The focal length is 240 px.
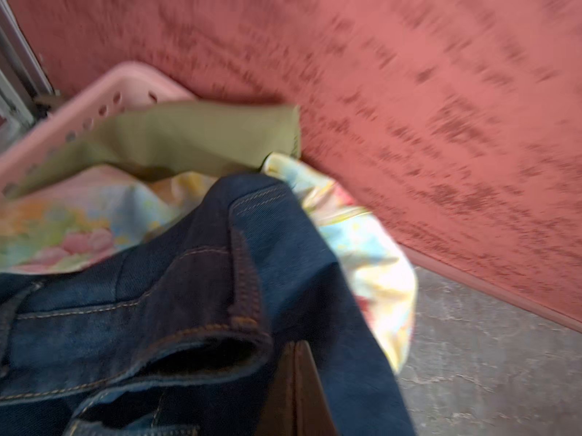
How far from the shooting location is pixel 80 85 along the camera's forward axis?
0.785ft

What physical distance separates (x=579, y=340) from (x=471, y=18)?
0.637m

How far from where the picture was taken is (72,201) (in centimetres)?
13.9

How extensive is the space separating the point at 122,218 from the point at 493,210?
343mm

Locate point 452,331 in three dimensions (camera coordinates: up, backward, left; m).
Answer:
(-0.149, -0.341, -0.226)

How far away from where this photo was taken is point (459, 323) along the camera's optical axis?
35.1 cm

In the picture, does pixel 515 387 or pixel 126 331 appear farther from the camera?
pixel 515 387

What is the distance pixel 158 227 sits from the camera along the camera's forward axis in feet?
0.577

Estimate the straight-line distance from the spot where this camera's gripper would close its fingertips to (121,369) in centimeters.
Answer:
9.8

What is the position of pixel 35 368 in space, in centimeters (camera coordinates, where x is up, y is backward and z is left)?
(-7.7, -13.6, 13.9)

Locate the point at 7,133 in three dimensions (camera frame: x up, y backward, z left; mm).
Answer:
(76, -240, 273)

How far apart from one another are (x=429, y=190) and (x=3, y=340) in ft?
1.107

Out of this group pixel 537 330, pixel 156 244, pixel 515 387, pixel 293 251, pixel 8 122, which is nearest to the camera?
pixel 156 244

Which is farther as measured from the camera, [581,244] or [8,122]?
[581,244]

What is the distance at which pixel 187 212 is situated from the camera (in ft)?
0.615

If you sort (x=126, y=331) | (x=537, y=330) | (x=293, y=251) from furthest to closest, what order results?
(x=537, y=330), (x=293, y=251), (x=126, y=331)

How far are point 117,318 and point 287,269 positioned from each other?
0.360 ft

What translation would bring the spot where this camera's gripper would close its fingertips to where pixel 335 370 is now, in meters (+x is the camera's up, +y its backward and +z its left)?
(-0.033, -0.050, -0.026)

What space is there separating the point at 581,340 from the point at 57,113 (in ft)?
2.660

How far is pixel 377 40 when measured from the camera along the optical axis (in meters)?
0.151

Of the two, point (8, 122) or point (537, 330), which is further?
point (537, 330)

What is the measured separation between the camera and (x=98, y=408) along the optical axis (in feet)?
0.421

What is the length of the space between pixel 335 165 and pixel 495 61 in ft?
0.460

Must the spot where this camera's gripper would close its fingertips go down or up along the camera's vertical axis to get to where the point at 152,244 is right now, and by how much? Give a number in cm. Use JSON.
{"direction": "up", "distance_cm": 3.4}

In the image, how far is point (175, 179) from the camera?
199 mm

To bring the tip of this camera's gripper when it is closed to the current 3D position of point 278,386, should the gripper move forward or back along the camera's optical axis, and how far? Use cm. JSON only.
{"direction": "back", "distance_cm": 2.3}

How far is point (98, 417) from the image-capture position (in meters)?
0.126
